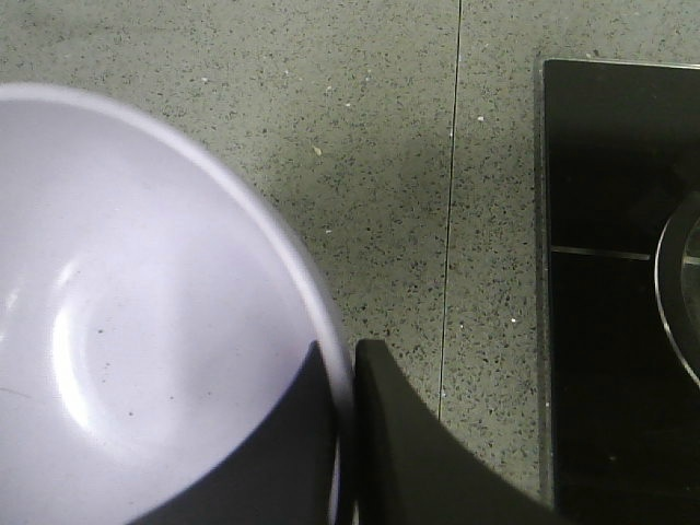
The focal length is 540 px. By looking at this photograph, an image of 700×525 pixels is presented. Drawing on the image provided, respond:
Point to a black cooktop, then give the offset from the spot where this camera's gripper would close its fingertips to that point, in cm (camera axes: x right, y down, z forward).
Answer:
(618,284), offset (15.7, -0.6, 20.0)

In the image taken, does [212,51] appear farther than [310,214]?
Yes

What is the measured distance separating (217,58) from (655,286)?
33.7cm

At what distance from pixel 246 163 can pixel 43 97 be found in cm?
24.0

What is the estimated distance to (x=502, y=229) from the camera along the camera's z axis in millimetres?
339

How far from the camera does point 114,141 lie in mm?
138

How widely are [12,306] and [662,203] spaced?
1.141 feet

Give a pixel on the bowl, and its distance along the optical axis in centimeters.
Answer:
(143, 317), 15.5 centimeters

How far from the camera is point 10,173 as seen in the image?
0.142m

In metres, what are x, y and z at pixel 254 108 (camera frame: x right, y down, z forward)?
(-0.069, -0.097, 0.388)

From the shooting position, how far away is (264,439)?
7.7 cm

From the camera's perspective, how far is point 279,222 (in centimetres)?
11.5

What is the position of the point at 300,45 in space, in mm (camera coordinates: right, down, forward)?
(-38, -152, 412)

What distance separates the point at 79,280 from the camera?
15.7 centimetres

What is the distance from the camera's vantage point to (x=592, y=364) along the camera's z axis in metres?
0.302

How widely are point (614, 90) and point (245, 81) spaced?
0.261 meters

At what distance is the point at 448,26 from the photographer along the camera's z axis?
1.356 ft

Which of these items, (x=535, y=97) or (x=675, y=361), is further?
(x=535, y=97)

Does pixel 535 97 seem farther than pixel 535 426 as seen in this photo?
Yes
